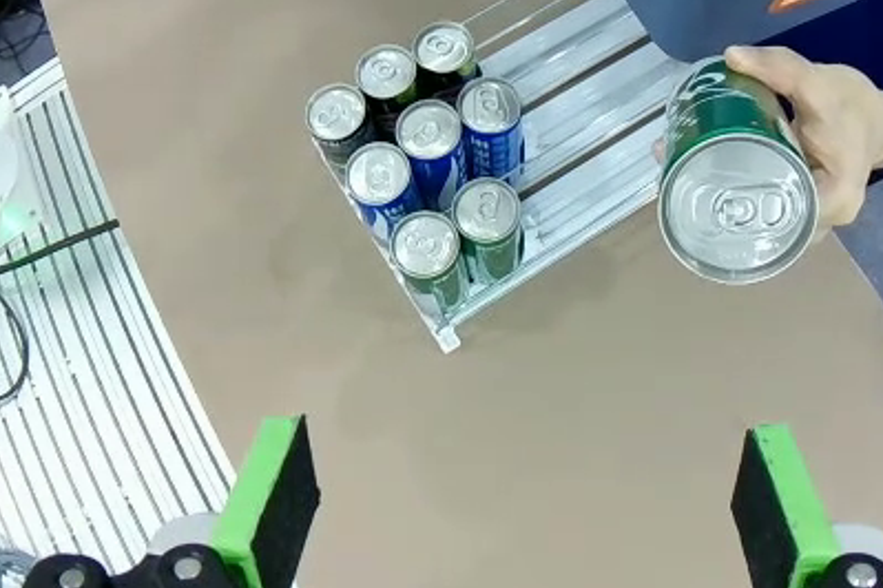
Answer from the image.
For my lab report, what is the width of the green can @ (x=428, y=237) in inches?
Approximately 1.8 inches.
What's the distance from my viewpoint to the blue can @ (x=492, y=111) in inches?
Approximately 24.7 inches.
